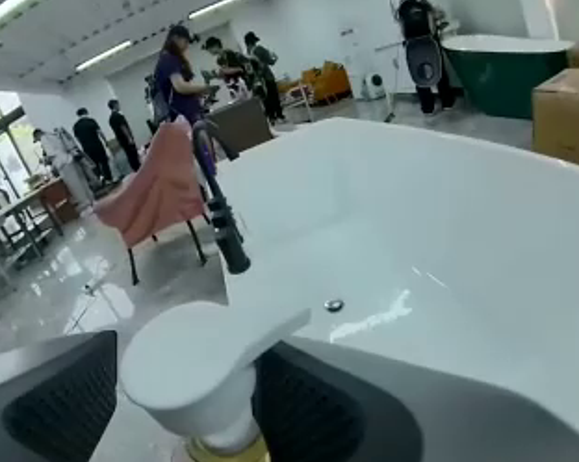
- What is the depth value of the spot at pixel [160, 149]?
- 53.1 in
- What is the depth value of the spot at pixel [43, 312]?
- 59.1 in
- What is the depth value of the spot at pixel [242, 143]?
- 96.2 in
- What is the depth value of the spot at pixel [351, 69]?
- 176.7 in
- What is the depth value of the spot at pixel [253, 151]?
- 55.1 in
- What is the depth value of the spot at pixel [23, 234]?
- 102.1 in
